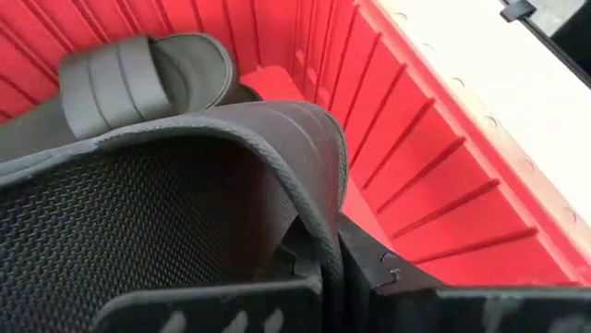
How far back from the lens is the spot at (316, 265), in cm? Leave out the unit. -> 6.7
the spot at (365, 145) or the spot at (575, 55) nearer to camera -> spot at (365, 145)
How far is the spot at (575, 55) to the spot at (316, 265), in cm? Leave out the unit. -> 60.4
How far back from the lens is the spot at (82, 22), in cm? Leave out the unit. -> 28.9
What is the depth value of the spot at (488, 129), in cm? Leave out the unit. -> 18.3
distance from the spot at (42, 120) to the spot at (150, 116), in cm? Leave out the unit. -> 15.2
If you measured from the camera, would the spot at (150, 116) or the spot at (42, 120) be closer? -> spot at (150, 116)
how far is it the spot at (82, 22) to the spot at (365, 145)
I need it in cm. Leave out the unit. -> 30.8
